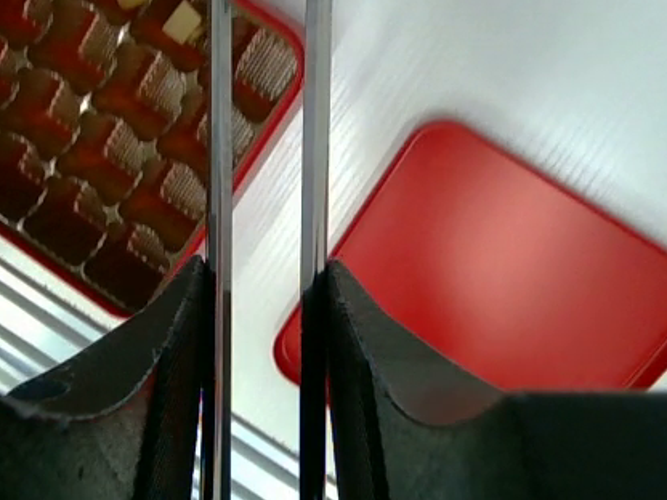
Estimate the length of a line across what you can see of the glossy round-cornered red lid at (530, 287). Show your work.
Physical span ≈ 18.5 cm
Edges: (376, 192), (664, 370)
Span in pixels = √((664 − 376)² + (370 − 192)²) = 339 px
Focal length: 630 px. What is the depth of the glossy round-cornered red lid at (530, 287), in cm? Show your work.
Distance from the camera = focal length × physical span ÷ span in pixels = 630 × 18.5 ÷ 339 = 34.4 cm
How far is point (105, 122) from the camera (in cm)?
34.6
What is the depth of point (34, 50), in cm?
33.3
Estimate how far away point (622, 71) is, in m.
0.316
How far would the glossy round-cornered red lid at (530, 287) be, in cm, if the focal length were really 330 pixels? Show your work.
Distance from the camera = focal length × physical span ÷ span in pixels = 330 × 18.5 ÷ 339 = 18.0 cm
